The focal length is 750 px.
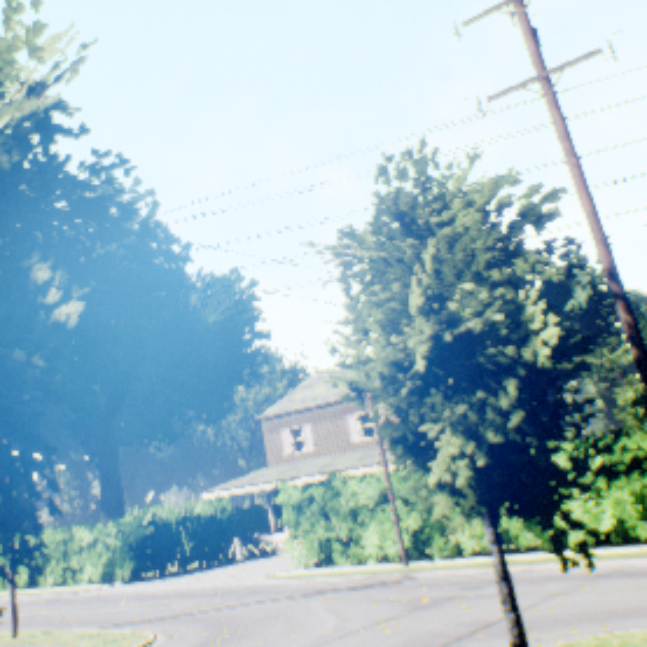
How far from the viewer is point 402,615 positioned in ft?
60.2

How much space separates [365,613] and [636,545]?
420 inches

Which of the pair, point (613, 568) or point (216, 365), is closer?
point (613, 568)

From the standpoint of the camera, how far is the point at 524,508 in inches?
438

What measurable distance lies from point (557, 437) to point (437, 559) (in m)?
20.7

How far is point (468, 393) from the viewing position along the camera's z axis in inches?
389

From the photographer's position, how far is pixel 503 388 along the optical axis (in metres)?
9.74

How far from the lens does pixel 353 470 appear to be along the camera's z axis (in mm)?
42532

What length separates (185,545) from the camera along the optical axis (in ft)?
147

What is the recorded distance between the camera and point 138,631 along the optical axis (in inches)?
787

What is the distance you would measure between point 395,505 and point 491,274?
20.1 meters

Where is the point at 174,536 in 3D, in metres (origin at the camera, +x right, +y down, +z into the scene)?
(-8.53, 11.39, 42.26)

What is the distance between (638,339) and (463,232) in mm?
3693

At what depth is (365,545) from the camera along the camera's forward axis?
31.5 m

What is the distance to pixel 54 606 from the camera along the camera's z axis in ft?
101

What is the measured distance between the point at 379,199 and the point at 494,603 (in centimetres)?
1109

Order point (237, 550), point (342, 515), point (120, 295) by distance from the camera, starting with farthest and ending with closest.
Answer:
1. point (237, 550)
2. point (342, 515)
3. point (120, 295)

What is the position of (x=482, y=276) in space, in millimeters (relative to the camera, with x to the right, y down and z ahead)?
(2064, -719, 10707)

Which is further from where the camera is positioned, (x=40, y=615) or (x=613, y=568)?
(x=40, y=615)

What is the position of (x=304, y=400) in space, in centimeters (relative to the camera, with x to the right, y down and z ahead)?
(-158, 455, 4884)

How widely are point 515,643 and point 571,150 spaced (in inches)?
304

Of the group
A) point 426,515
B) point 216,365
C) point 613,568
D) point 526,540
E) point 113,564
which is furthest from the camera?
point 216,365

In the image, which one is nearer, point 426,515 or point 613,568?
point 613,568
